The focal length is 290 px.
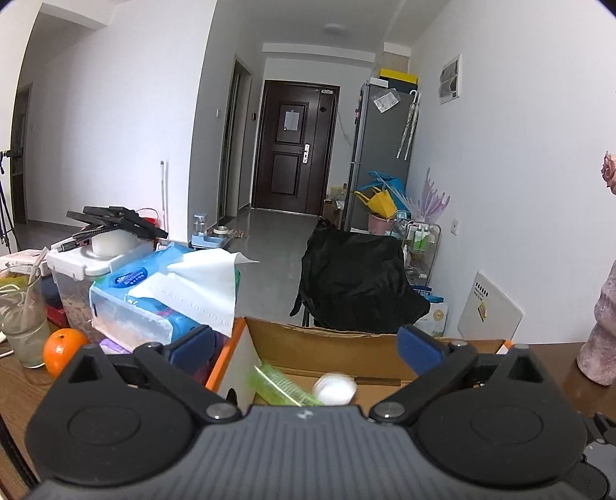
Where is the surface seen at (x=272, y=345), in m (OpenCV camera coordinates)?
(-0.038, 0.098, 0.307)

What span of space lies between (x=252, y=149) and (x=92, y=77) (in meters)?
2.654

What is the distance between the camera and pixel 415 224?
1.824 meters

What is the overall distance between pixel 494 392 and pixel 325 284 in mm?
1274

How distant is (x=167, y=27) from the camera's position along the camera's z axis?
1.836 m

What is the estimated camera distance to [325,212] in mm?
4264

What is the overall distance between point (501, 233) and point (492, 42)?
1132mm

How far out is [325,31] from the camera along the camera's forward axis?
296.4 cm

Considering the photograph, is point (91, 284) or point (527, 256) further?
point (527, 256)

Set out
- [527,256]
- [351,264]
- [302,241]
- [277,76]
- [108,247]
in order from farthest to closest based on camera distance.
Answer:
[277,76] > [302,241] > [351,264] > [527,256] > [108,247]

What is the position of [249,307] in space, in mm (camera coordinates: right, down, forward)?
(-389, 348, 1908)

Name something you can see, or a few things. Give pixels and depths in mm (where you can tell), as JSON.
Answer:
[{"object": "white round lid", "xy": [334, 388], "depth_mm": 278}, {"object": "plastic container", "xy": [84, 285], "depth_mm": 241}, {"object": "glass", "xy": [23, 319]}, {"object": "blue tissue pack", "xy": [161, 299], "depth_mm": 214}, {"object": "green comb", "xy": [281, 384], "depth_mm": 271}, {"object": "black-draped chair", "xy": [358, 285], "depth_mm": 1380}]

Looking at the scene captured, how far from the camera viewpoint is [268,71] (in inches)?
152.68

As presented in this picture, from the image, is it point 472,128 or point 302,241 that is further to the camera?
point 302,241

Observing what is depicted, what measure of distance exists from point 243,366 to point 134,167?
9.058 feet

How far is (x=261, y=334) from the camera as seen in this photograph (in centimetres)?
30.3

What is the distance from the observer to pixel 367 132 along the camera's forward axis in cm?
259.5

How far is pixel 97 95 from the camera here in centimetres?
204.1
